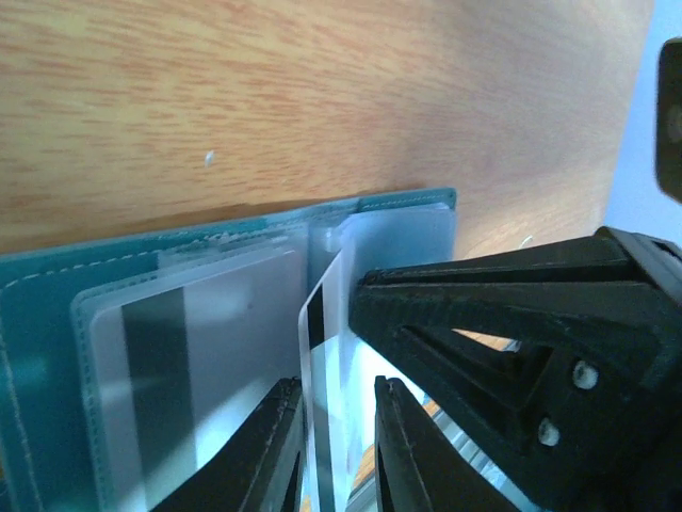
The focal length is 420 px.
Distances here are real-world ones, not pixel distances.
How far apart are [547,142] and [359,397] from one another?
24.1 centimetres

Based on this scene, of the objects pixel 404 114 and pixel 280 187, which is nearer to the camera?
pixel 280 187

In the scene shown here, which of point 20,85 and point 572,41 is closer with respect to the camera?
point 20,85

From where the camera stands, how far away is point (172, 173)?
88 millimetres

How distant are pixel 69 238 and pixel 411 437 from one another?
0.069m

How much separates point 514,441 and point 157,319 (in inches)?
3.98

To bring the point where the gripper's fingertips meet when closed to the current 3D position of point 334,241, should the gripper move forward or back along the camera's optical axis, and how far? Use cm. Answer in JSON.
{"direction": "forward", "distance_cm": 1.9}

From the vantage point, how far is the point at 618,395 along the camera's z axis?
9.5cm

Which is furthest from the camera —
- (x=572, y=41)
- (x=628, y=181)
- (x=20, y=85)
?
(x=628, y=181)

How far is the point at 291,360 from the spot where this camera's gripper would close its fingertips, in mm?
20

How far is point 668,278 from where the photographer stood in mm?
109

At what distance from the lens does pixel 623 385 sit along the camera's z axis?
94 millimetres

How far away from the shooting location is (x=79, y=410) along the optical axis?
7.3cm

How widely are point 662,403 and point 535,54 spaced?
0.210 metres

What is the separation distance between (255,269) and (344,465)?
0.222 feet

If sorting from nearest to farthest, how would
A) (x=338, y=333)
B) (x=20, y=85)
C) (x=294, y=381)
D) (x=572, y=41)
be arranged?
(x=20, y=85), (x=294, y=381), (x=338, y=333), (x=572, y=41)

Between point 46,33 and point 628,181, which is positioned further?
point 628,181

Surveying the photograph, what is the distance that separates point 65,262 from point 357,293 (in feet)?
0.255

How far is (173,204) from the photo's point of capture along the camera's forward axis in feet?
0.293

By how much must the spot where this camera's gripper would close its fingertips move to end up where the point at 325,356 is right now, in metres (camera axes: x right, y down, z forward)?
(-0.004, -0.005, 0.020)

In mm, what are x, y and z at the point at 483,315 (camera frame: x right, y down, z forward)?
(38, 16, 109)

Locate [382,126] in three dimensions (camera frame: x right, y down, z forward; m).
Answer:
(0.015, -0.042, 0.139)

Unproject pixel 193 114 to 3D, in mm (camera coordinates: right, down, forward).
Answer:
(-31, -29, 88)

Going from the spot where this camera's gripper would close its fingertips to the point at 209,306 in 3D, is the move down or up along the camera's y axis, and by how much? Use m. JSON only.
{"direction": "up", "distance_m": 0.023}

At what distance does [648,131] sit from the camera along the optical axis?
55.2 centimetres

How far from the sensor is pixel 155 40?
79 mm

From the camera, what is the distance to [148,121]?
0.267ft
